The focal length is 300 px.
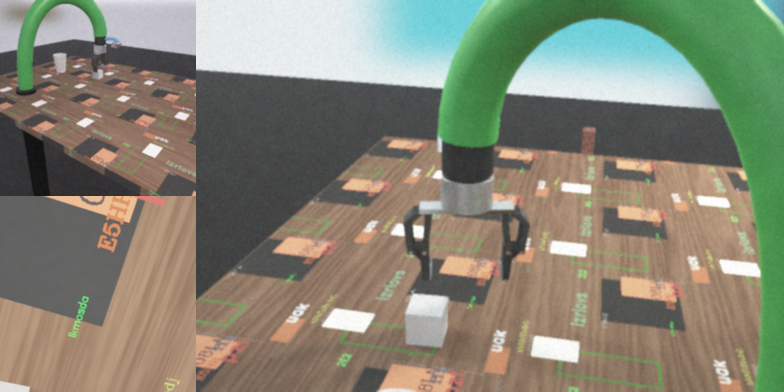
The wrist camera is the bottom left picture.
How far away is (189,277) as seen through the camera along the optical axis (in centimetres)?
18.6

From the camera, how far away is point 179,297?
7.39 inches

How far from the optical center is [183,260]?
7.24 inches

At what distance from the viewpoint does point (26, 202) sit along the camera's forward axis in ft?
0.55

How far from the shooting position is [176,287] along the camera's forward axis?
18.6 centimetres

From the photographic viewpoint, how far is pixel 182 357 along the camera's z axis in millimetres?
195

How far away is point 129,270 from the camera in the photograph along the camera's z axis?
0.596 ft

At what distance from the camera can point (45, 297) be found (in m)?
0.18
